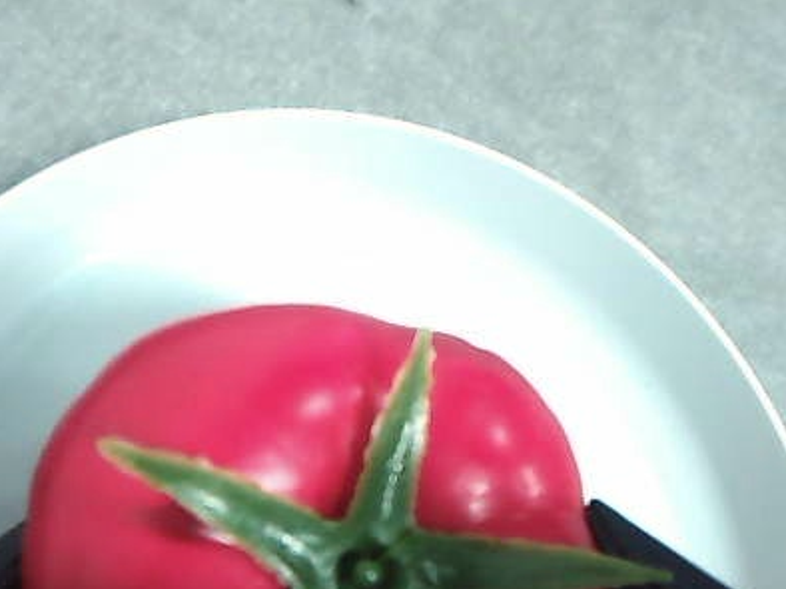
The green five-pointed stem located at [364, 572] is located 2.1 cm from the end effector's fingertips.
